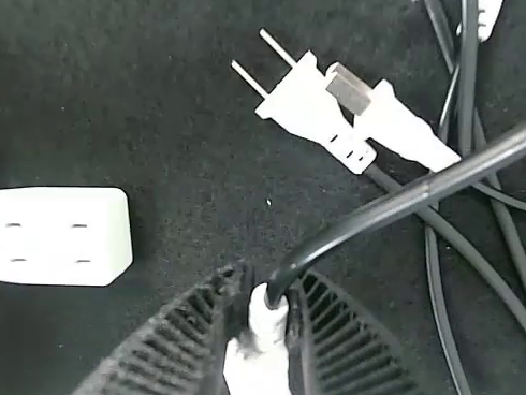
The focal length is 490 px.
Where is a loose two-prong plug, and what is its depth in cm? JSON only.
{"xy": [315, 101], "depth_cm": 14.7}
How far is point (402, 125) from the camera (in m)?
0.145
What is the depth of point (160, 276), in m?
0.175
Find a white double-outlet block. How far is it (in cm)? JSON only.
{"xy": [44, 236], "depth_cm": 15.4}
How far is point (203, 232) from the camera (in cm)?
17.0
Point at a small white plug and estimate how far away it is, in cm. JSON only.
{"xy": [257, 359], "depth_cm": 12.9}
